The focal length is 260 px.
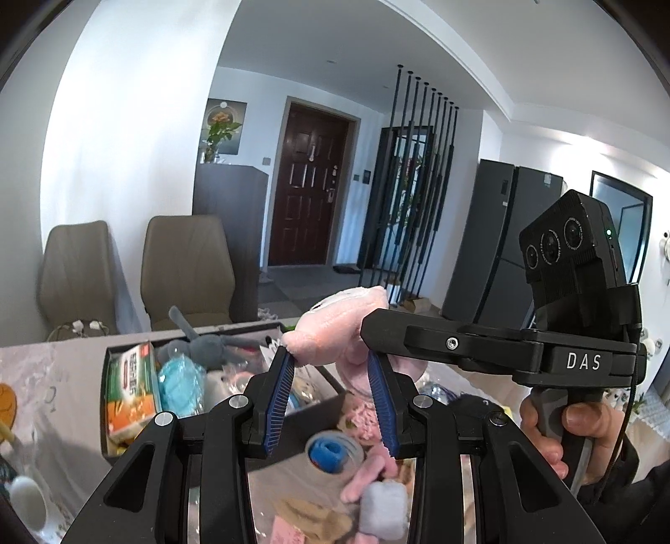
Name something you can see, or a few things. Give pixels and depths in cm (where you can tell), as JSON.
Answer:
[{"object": "pink plush toy", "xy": [335, 331], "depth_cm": 11.7}, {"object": "desk", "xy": [46, 377]}, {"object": "black box", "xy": [107, 419]}]

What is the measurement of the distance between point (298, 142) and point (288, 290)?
174.9 centimetres

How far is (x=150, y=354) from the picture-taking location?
282mm

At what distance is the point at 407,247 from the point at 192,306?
210.1cm

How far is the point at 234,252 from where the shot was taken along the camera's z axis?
1290mm

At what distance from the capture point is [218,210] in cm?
116.2

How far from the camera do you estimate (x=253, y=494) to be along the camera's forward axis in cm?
24.6

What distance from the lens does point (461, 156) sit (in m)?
2.194

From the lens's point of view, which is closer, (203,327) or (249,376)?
(249,376)

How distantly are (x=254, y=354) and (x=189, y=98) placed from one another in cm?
120.4

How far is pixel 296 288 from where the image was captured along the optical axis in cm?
271.2

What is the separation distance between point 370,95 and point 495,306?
2659 millimetres

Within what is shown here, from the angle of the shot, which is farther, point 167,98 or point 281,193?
point 281,193

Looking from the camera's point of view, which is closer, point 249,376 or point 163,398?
point 163,398

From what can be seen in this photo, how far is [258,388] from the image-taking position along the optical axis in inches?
3.47

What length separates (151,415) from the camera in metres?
0.201

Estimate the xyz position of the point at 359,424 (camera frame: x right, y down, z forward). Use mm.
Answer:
(40, 203, 339)

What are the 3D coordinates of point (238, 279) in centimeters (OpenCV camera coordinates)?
(-51.8, -3.5, 135.7)
